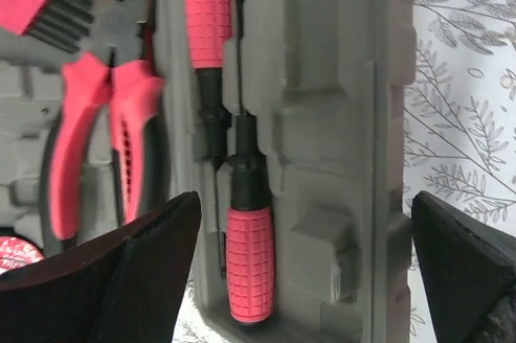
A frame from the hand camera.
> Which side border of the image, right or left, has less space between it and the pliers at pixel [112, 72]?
left
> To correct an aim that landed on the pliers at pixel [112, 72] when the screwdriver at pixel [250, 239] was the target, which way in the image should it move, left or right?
right
